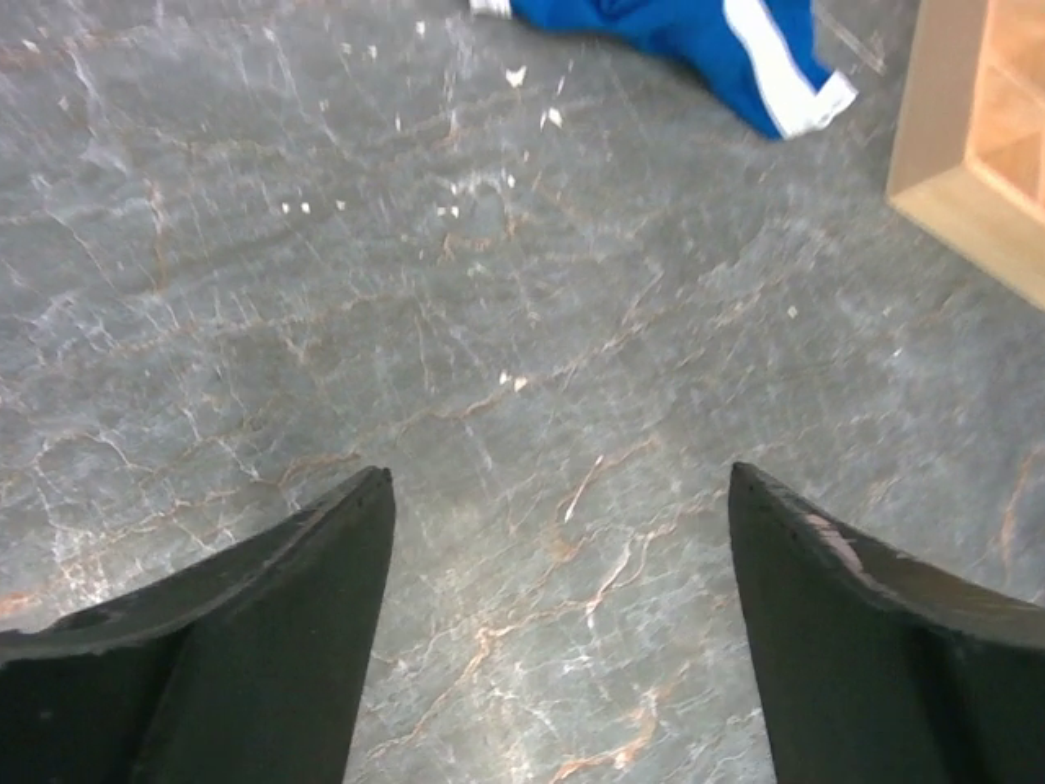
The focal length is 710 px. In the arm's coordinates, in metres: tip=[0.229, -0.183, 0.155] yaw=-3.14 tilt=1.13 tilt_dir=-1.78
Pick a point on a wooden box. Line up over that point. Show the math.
Wooden box: pixel (1021, 146)
Going straight down, the gripper lands at: (410, 510)
Gap right in the image ≈ 0.365 m
Gap up in the image ≈ 0.227 m
Image right, in the arm's axes = (cos(yaw), sin(yaw)) = (cos(-3.14), sin(-3.14)) = (-1.000, -0.002)
Image up, in the arm's axes = (-sin(yaw), cos(yaw)) = (0.002, -1.000)
Move = gap right · image right + gap up · image up = 0.365 · (-1.000, -0.002) + 0.227 · (0.002, -1.000) = (-0.365, -0.228) m
Target = tip + move = (0.229, -0.183) + (-0.365, -0.228) = (-0.136, -0.411) m
Distance to move = √((-0.365)² + (-0.228)²) = 0.430 m
Lined up to begin with (within 0.02 m)? 0.430 ≥ 0.02, so no
